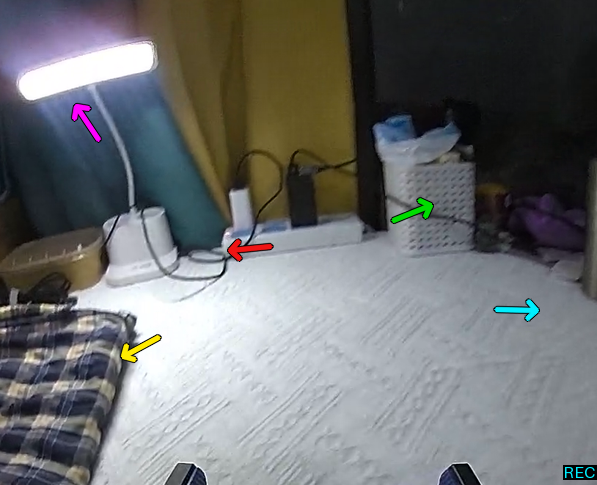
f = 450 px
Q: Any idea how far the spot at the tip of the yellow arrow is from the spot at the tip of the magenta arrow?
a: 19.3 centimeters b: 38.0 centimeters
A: b
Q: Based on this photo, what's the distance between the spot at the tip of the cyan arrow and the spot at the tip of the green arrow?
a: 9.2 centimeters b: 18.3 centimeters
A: b
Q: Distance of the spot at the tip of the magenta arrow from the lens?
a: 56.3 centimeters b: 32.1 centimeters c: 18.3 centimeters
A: a
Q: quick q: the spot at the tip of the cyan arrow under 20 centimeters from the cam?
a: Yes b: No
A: b
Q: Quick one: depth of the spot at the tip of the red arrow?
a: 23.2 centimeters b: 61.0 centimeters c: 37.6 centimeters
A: b
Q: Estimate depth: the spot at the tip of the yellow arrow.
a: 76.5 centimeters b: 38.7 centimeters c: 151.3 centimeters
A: b
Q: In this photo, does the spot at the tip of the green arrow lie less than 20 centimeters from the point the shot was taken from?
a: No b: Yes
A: a
